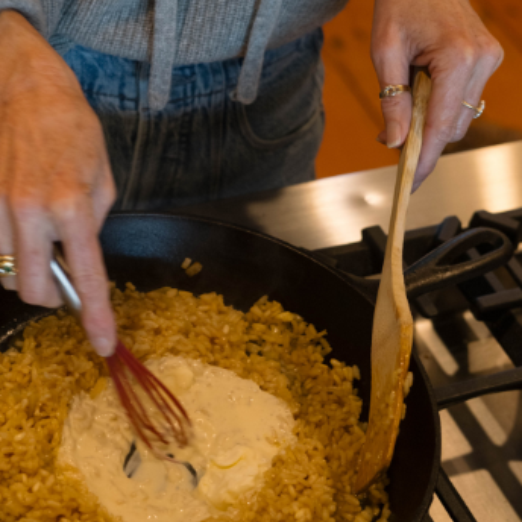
Say which is nearer to the lens: the whisk located at (x=132, y=380) or the blue jeans located at (x=135, y=144).
a) the whisk
b) the blue jeans
a
Taking depth into account, what's the distance between the blue jeans located at (x=135, y=144) and the whisk located at (x=132, y=380)?
a) 132mm
b) 204mm
b
How far away does the wooden spoon located at (x=393, y=314) sit from the point where this was shot?
a) 1333mm
b) 756mm
c) 4144mm
d) 2350mm
b
